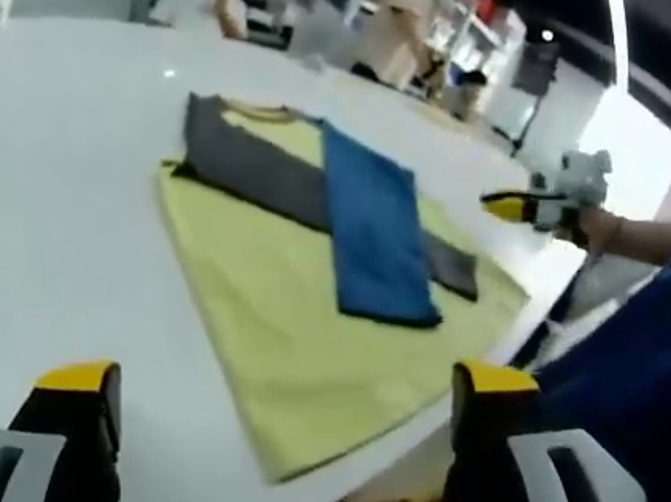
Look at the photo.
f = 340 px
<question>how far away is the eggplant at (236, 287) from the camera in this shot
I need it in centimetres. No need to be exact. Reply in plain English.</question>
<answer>I can't find the eggplant in this picture.</answer>
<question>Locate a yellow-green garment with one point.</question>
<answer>(294, 315)</answer>
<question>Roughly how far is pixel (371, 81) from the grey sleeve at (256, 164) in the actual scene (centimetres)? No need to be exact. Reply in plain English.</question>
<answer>Somewhere around 128 centimeters.</answer>
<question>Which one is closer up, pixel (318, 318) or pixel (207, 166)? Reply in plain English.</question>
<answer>That would be pixel (318, 318).</answer>
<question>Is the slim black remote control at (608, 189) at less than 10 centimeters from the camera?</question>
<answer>I don't see the slim black remote control anywhere in the frame.</answer>
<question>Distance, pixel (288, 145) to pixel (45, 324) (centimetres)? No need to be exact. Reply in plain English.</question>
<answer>About 34 centimeters, straight-line.</answer>
